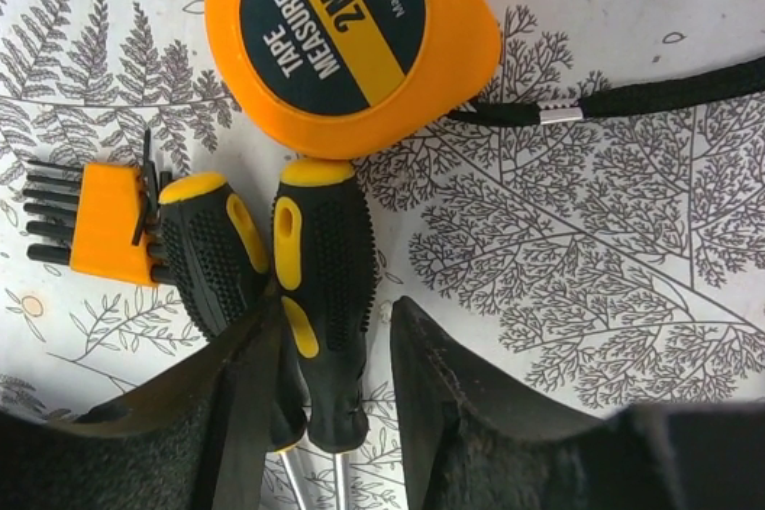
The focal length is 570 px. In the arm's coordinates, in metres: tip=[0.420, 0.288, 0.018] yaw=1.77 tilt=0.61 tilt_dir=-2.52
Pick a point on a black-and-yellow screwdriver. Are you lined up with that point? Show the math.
Black-and-yellow screwdriver: at (323, 229)
Going straight down, the gripper lands at: (334, 306)
Offset right in the image ≈ 0.002 m
Offset up in the image ≈ 0.024 m
Image right, in the arm's axes = (cos(yaw), sin(yaw)) = (cos(1.77), sin(1.77)) = (-0.198, 0.980)
Image up, in the arm's axes = (-sin(yaw), cos(yaw)) = (-0.980, -0.198)
Move = offset right × image right + offset up × image up = 0.002 × (-0.198, 0.980) + 0.024 × (-0.980, -0.198) = (-0.024, -0.003) m
Goal = tip + move = (0.420, 0.288) + (-0.024, -0.003) = (0.396, 0.285) m
Length of the move = √((-0.024)² + (-0.003)²) = 0.024 m
Lined up (within 0.02 m)? 0.024 ≥ 0.02, so no
